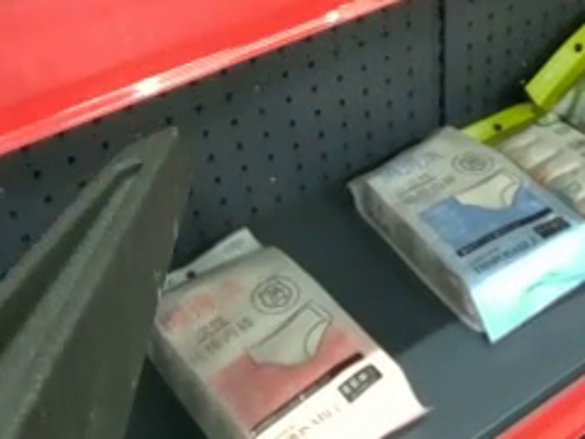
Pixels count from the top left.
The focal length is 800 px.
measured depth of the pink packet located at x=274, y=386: 0.580 metres
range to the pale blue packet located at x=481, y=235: 0.636 metres
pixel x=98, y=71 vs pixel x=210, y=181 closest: pixel x=98, y=71
